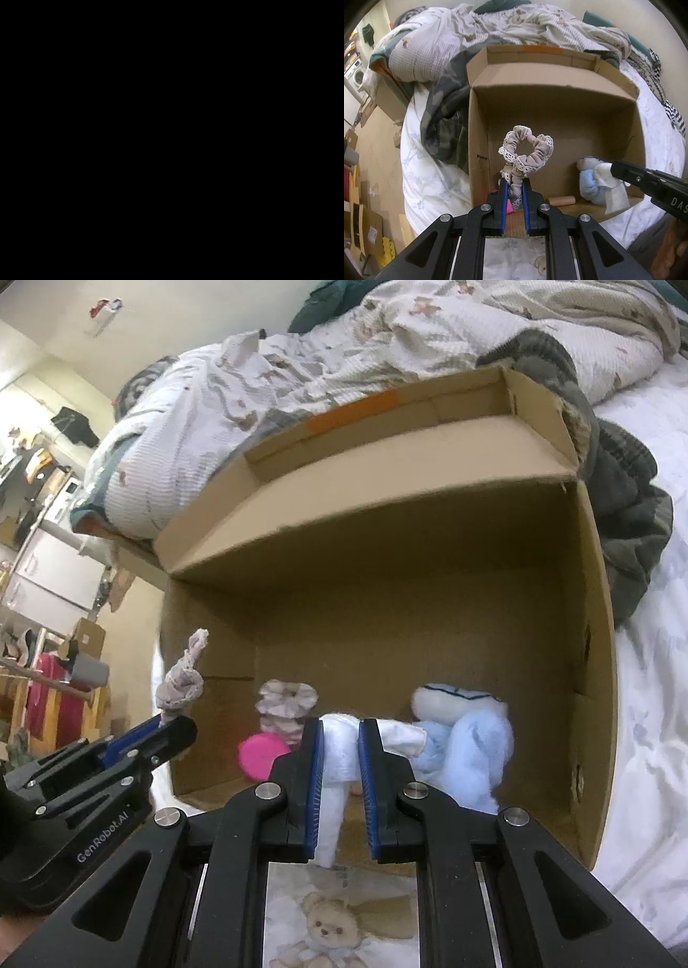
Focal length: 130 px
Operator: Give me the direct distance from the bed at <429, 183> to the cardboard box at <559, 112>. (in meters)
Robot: 0.295 meters
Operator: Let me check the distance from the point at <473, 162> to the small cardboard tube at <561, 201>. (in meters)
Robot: 0.168 meters
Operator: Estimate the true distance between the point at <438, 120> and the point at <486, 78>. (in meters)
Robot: 0.132 meters
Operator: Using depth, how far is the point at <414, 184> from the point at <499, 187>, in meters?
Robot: 0.247 meters
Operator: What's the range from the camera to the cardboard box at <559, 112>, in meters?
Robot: 0.238 meters
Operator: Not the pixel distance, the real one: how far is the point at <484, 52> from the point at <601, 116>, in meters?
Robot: 0.295 meters
